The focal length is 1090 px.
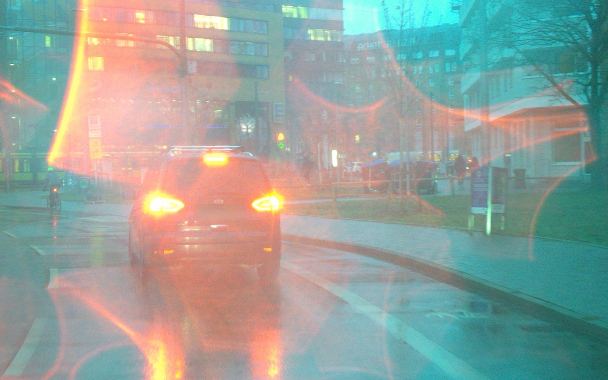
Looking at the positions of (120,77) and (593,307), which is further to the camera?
(120,77)

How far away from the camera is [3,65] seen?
3113cm

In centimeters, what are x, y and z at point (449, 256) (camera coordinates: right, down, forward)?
(227, 107, 1668)

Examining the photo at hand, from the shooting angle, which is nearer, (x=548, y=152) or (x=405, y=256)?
(x=405, y=256)

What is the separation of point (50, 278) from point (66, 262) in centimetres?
93

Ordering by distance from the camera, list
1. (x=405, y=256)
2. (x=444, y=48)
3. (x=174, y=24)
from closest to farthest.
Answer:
(x=405, y=256), (x=444, y=48), (x=174, y=24)

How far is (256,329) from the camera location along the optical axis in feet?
43.5

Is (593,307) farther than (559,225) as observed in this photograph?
No

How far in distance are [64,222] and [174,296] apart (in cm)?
3484

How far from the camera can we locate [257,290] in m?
13.4

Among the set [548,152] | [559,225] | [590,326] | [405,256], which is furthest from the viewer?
[548,152]

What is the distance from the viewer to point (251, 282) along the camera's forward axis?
528 inches

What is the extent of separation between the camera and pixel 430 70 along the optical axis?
2802 cm

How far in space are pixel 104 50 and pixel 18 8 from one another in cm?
1593

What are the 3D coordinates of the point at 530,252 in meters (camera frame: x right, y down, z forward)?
(3.49, 1.01, 16.56)

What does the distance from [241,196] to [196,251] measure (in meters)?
0.87

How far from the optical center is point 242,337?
1326cm

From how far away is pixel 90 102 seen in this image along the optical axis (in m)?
47.1

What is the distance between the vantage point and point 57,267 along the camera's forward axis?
154ft

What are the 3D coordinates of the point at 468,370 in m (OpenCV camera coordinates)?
(1.29, 1.42, 8.41)

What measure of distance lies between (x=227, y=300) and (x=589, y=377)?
598 cm

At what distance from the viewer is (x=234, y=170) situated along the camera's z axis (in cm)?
1335

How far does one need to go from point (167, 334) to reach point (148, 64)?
3527 cm
